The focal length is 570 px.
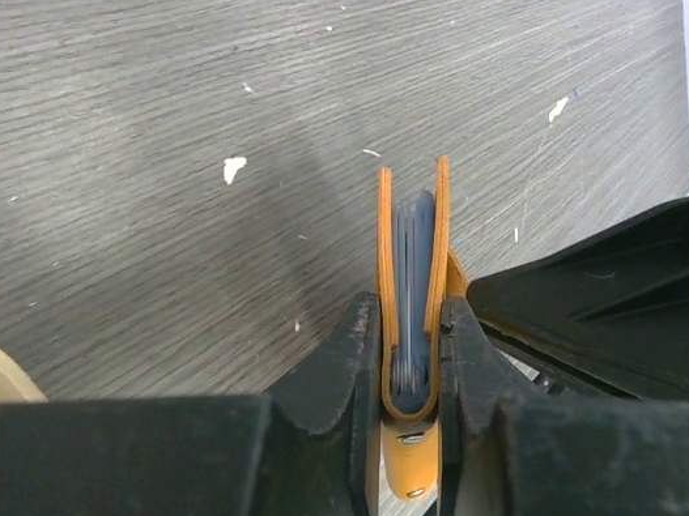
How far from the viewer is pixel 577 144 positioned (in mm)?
360

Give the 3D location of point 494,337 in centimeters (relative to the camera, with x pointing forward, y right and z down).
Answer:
(17.8, 4.9, 2.6)

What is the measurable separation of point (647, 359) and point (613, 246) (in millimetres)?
39

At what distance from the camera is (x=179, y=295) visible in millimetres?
183

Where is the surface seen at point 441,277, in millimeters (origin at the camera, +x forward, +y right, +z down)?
(137, 24, 5)

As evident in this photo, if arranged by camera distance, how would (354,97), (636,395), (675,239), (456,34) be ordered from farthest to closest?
1. (456,34)
2. (354,97)
3. (675,239)
4. (636,395)

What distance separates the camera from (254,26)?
0.19m

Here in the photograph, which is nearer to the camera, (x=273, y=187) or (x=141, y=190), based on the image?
(x=141, y=190)

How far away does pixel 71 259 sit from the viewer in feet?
0.53

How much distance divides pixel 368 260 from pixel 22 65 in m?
0.14

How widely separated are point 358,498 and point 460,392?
0.02 m

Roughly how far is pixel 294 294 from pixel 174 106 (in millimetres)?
77

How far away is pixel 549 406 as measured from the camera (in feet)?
0.11

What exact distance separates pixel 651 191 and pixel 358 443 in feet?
1.58

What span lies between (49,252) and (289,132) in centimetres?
8.6

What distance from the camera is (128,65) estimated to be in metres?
0.17

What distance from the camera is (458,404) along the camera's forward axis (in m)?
0.08

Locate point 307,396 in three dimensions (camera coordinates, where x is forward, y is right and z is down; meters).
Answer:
(0.083, -0.005, 0.020)

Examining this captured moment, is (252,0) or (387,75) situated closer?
(252,0)

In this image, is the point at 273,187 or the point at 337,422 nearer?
the point at 337,422

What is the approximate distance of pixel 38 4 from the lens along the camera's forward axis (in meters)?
0.15

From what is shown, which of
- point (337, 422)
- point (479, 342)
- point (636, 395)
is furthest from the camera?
point (636, 395)

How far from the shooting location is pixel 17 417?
3.6 cm
